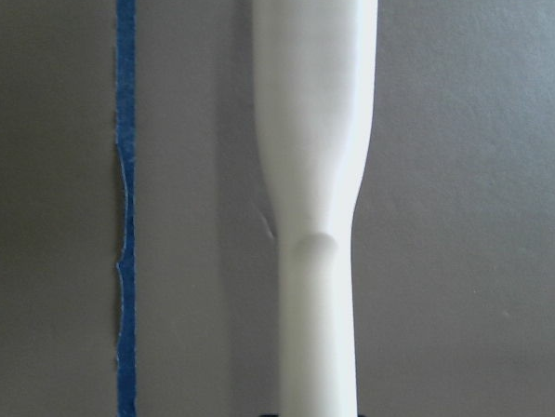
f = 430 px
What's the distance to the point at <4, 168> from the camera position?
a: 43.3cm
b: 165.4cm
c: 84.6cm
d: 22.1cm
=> d
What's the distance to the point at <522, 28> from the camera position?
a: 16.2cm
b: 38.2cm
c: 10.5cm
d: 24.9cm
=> d
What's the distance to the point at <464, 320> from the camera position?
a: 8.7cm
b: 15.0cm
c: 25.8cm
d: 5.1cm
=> c
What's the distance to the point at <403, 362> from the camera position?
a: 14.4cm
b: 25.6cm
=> b
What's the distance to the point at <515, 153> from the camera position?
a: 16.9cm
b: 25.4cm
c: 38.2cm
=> b
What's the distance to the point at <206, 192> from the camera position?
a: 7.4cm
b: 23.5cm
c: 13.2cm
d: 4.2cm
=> b
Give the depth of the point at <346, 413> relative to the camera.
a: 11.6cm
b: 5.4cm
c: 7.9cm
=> a
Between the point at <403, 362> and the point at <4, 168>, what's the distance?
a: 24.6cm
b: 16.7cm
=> a
